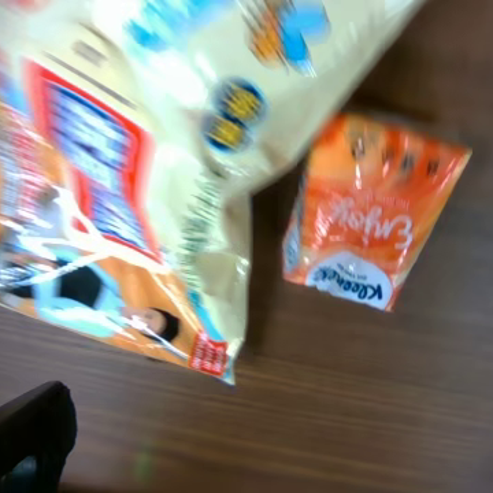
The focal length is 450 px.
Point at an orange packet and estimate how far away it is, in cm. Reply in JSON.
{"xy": [384, 173], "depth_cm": 15.2}
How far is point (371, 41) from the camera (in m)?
0.112
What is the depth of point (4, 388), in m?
0.301
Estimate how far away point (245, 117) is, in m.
0.120
